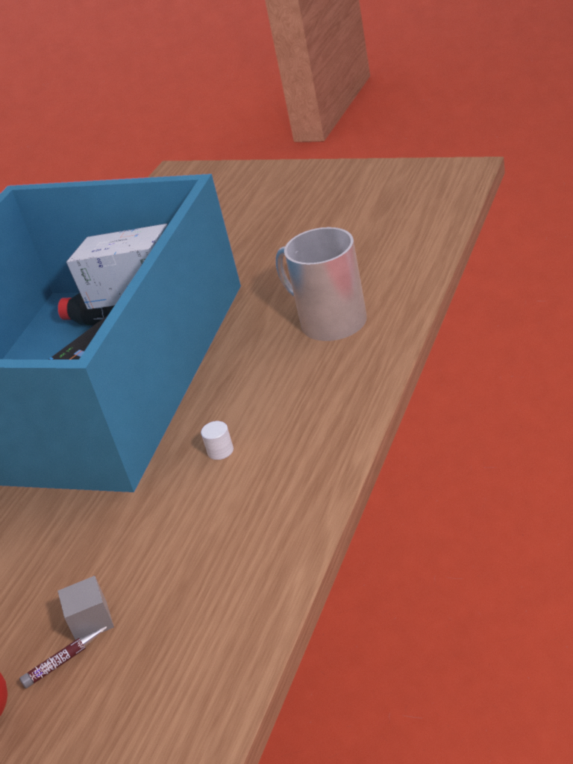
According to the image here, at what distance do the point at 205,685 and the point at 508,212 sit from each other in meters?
2.242

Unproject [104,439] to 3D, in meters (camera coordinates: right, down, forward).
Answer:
(-0.189, 0.059, 1.071)

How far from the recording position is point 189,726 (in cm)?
86.4

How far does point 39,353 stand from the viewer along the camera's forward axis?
1366mm

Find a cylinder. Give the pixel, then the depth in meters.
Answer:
[217,440], 1.111 meters

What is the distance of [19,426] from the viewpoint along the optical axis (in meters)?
1.093

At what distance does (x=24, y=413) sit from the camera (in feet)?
3.536

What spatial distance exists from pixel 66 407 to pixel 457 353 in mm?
1514

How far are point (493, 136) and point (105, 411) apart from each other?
2522 millimetres

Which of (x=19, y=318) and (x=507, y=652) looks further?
(x=507, y=652)

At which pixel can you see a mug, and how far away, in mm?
(324, 283), 1214 mm

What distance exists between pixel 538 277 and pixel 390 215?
1.234 m

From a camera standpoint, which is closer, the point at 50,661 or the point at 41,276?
the point at 50,661

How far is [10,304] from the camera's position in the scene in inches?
54.67

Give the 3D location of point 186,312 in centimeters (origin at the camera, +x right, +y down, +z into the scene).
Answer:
(-12.0, -8.4, 123.7)

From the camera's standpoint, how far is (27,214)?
140.7 centimetres

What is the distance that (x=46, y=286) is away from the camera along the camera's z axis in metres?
1.473

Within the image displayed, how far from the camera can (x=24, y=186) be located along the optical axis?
4.562ft

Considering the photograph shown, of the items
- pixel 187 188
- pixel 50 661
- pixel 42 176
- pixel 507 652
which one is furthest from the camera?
pixel 42 176
